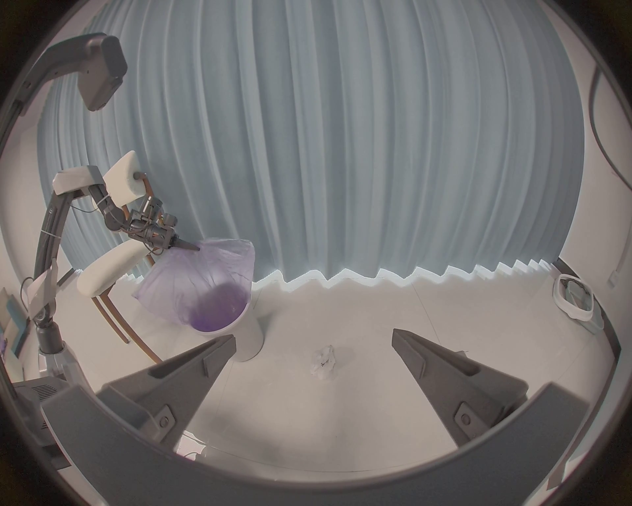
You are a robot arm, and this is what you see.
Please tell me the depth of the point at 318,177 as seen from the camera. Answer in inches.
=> About 25.2 inches.
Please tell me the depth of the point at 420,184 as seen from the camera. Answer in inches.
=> About 23.4 inches.
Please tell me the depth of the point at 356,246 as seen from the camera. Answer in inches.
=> About 31.9 inches.
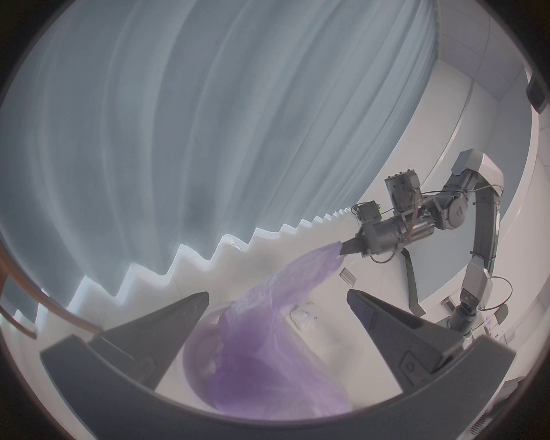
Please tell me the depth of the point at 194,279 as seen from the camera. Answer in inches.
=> About 20.9 inches.
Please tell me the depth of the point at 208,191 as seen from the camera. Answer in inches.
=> About 17.4 inches.
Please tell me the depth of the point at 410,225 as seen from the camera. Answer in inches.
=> About 7.4 inches.
